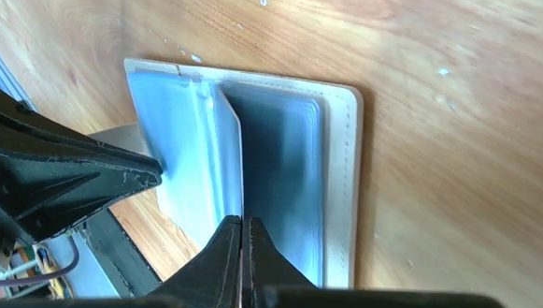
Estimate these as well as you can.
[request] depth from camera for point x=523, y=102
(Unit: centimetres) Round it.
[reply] About 10 centimetres.
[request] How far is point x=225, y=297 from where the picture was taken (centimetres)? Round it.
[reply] Roughly 7 centimetres.
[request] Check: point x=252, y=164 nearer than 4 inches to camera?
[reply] no
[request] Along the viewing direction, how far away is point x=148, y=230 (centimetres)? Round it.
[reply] I'd estimate 31 centimetres.
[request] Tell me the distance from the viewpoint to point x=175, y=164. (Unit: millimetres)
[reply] Point x=175, y=164 sits about 223 millimetres away.
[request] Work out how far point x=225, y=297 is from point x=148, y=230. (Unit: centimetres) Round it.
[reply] ~26 centimetres
